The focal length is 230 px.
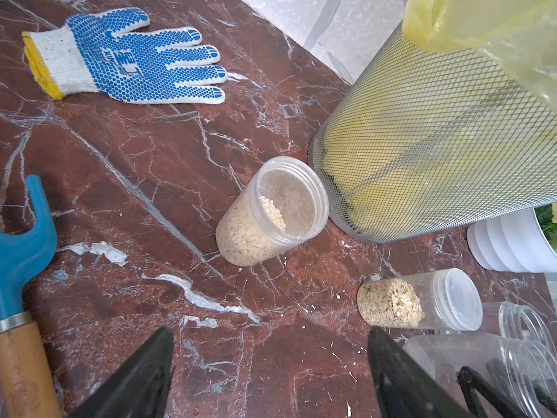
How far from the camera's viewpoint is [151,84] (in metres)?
0.28

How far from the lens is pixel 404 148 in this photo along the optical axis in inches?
9.05

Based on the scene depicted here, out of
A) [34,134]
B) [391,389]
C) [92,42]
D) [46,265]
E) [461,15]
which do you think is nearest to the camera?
[391,389]

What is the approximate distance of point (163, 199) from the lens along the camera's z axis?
25.1cm

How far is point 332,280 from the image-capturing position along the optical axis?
0.32 meters

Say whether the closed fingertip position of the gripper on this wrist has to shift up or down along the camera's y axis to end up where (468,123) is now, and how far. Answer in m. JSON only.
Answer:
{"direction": "up", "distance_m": 0.113}

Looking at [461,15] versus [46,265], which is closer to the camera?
[461,15]

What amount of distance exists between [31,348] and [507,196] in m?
0.39

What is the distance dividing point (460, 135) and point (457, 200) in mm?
68

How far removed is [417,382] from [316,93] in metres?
0.45

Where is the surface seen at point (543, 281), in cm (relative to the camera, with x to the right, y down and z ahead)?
(66.6, 17.2, 60.5)

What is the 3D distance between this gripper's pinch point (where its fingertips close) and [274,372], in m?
0.18

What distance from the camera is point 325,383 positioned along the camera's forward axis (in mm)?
265

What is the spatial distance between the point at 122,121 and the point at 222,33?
0.23m

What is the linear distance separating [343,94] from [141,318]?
484 millimetres

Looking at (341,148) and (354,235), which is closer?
(341,148)

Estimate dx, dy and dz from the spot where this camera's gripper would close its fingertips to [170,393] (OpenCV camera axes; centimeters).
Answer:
(-9.1, 9.9, 10.5)

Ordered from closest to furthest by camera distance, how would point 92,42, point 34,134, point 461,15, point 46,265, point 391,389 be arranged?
1. point 391,389
2. point 461,15
3. point 46,265
4. point 34,134
5. point 92,42

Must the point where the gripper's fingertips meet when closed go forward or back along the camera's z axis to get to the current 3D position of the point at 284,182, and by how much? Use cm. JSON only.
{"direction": "forward", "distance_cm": 9.6}

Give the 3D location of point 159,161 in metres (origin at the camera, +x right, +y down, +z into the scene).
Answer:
(-0.136, -0.050, 0.262)

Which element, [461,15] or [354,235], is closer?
[461,15]

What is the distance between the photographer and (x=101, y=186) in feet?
0.75

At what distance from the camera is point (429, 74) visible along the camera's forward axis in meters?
0.20

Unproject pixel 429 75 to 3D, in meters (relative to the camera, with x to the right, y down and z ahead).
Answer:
(0.125, -0.104, 0.197)

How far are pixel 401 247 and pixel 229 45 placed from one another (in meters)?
0.43

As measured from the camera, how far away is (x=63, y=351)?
0.18 m

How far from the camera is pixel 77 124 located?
0.776 feet
